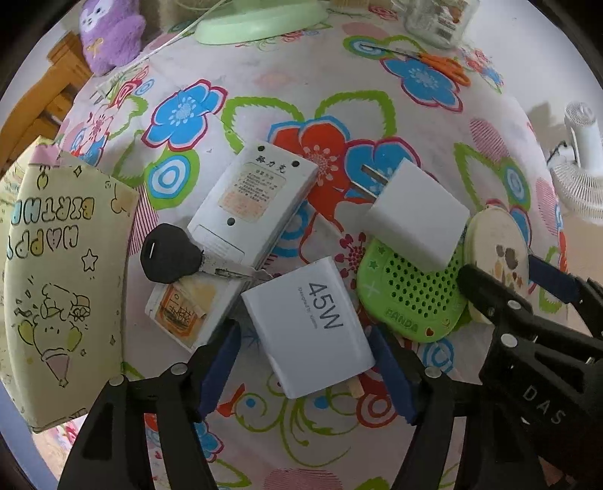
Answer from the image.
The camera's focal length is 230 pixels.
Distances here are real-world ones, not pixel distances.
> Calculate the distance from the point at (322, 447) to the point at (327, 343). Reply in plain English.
Taking depth into account, the point at (322, 447) and the point at (327, 343) are 8.4 centimetres apart.
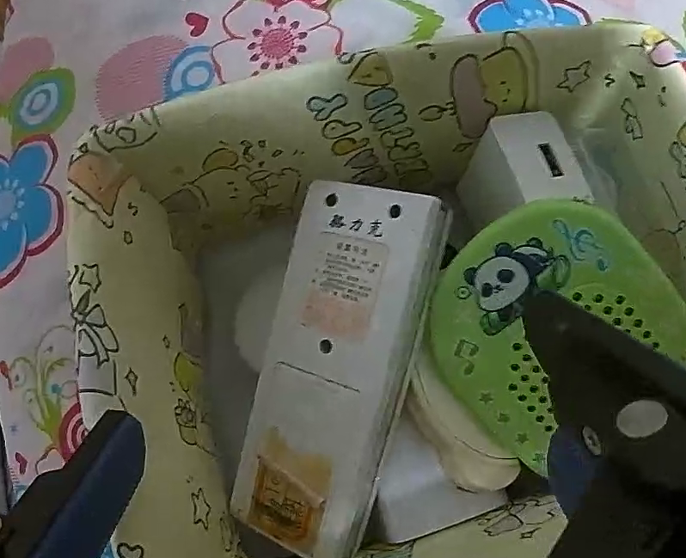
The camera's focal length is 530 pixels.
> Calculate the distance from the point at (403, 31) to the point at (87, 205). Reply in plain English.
Taking depth into account, the point at (403, 31) and the point at (87, 205) are 20.1 centimetres apart.
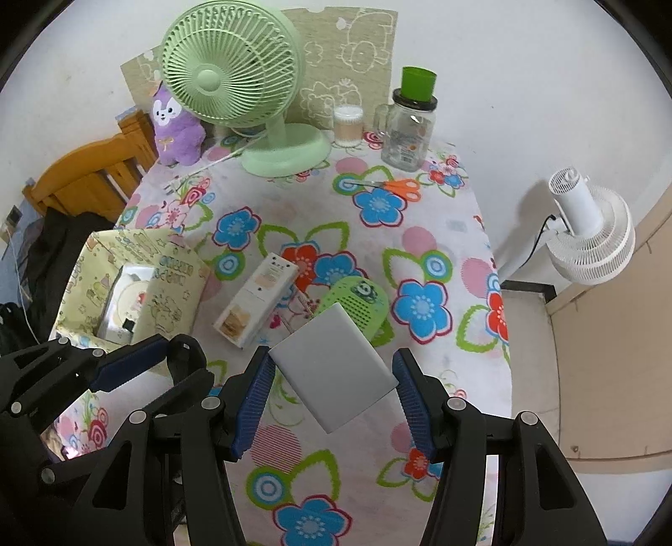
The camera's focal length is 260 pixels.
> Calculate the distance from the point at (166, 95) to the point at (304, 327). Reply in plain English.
Taking depth into account, the point at (166, 95) and the point at (304, 327) are 57.6 centimetres apart.
